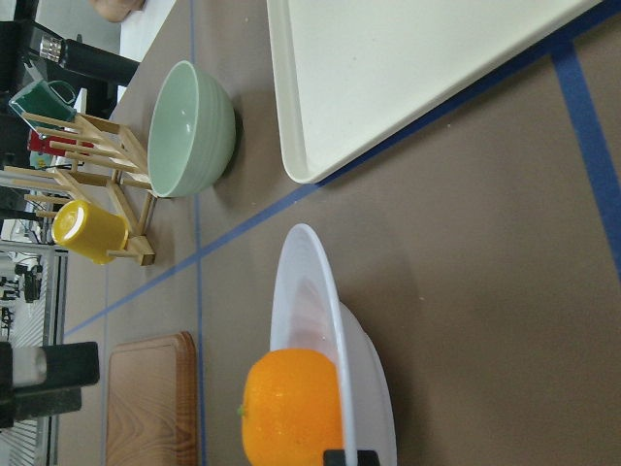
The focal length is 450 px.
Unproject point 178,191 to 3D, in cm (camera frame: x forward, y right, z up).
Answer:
(42.7, -12.6, 3.8)

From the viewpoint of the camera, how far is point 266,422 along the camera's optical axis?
0.734ft

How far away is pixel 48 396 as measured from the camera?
0.722ft

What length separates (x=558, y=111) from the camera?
199 millimetres

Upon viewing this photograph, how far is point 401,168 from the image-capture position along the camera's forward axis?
0.270 meters

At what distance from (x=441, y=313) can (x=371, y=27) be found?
19.4 centimetres

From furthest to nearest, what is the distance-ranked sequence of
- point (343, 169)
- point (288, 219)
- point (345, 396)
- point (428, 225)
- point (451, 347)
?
point (288, 219) > point (343, 169) > point (428, 225) > point (451, 347) > point (345, 396)

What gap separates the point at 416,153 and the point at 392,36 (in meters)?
0.083

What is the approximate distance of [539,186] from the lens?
0.202 m

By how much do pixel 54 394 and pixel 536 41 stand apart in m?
0.286

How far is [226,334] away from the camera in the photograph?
1.404 feet

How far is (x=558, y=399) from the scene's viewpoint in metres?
0.183

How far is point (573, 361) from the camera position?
0.180m

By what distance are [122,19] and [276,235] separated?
1.283 m

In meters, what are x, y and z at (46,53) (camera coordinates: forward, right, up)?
(1.022, -0.606, 0.407)

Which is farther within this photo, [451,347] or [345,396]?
[451,347]

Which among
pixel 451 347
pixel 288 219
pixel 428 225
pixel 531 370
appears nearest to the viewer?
pixel 531 370

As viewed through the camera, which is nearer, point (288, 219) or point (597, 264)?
point (597, 264)

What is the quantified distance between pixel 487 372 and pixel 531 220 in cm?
7.3

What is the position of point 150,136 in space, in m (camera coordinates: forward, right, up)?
(0.496, -0.177, 0.105)

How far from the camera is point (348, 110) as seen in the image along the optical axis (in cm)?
31.1

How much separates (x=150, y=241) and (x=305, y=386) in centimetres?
46.2
